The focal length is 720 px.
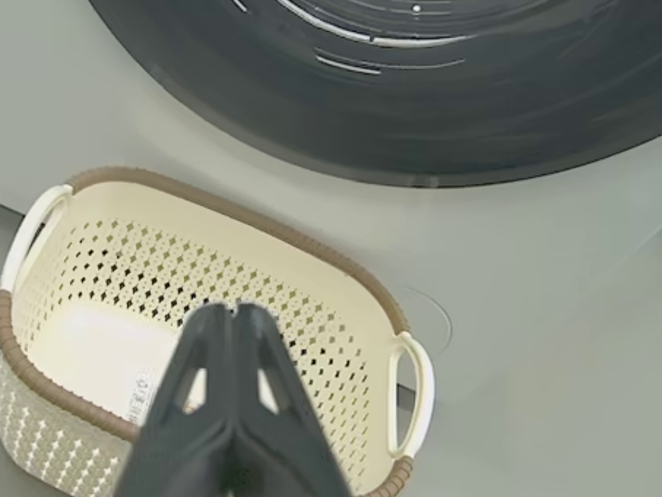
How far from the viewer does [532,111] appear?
45.8 centimetres

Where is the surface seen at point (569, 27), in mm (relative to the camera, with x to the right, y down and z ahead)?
(142, -133, 442)

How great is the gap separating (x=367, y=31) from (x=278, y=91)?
0.232ft

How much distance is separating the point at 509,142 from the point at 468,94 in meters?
0.04

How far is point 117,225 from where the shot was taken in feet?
1.82

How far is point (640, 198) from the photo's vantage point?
52.8cm

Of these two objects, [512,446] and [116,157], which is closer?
[116,157]

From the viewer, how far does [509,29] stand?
46.3 centimetres

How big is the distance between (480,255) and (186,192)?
23.5cm

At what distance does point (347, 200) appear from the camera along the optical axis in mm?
554

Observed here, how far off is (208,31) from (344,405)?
0.31 meters

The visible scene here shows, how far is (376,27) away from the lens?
0.47 metres

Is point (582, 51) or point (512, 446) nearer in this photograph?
point (582, 51)

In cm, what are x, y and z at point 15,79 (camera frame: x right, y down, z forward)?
(-24.0, -12.9, 50.9)

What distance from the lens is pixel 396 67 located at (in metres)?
0.46

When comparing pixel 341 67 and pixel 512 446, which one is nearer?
pixel 341 67

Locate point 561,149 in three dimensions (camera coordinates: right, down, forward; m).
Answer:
(0.143, -0.062, 0.465)

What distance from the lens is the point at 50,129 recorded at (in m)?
0.54

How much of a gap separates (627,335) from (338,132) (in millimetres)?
673

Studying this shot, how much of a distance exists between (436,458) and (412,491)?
0.163 ft

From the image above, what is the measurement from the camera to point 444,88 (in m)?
0.46
